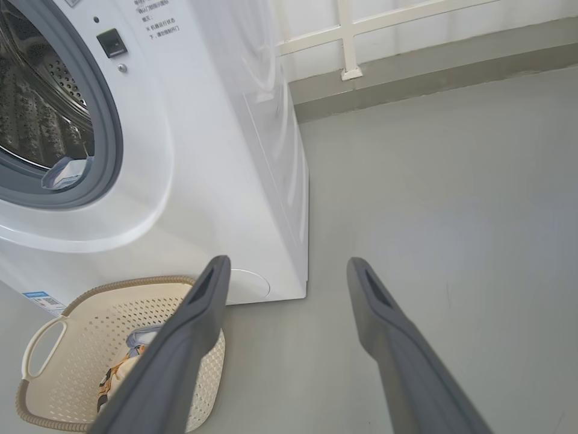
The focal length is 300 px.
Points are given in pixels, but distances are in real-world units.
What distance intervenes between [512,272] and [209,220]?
0.480 metres

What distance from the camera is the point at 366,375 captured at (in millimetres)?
428

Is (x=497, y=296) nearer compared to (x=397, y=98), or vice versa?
(x=497, y=296)

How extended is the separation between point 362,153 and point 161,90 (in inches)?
25.13

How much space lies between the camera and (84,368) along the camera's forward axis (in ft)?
1.660

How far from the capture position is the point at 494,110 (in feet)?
2.641

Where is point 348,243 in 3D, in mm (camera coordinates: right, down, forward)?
(122, 56, 617)

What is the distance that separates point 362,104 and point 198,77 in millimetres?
821

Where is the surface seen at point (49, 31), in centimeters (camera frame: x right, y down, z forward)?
(-22.9, -17.7, 26.3)

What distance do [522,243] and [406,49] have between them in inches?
34.28

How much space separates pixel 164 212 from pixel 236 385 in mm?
298

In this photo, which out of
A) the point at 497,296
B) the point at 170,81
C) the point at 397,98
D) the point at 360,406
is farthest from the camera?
the point at 397,98

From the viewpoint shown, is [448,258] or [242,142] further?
[448,258]

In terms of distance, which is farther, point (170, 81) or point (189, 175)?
point (189, 175)

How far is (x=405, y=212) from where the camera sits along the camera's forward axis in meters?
0.635

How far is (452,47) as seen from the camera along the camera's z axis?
103.7 centimetres

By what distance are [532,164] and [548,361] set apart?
0.431 meters

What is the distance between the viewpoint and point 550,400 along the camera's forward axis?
34.8cm

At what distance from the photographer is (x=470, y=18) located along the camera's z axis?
3.339 feet

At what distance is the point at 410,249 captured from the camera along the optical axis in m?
0.564

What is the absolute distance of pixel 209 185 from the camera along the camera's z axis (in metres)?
0.365

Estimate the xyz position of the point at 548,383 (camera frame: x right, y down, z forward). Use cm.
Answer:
(32.2, 20.6, 36.2)

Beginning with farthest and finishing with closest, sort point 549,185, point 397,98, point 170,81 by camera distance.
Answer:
point 397,98 > point 549,185 > point 170,81
